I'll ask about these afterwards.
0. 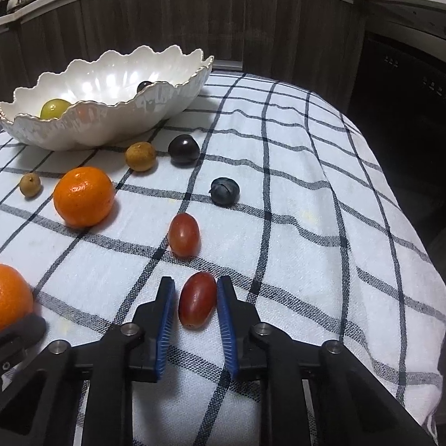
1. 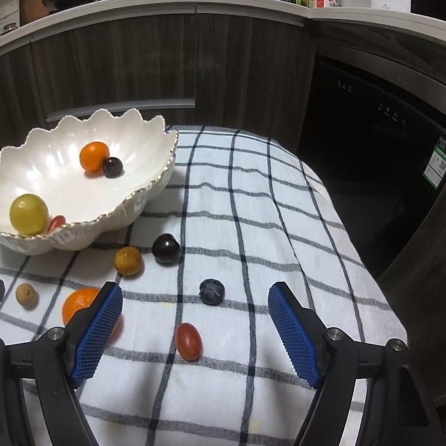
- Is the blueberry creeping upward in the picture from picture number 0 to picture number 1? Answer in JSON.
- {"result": "no"}
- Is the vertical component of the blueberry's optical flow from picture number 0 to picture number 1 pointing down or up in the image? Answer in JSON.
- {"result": "down"}
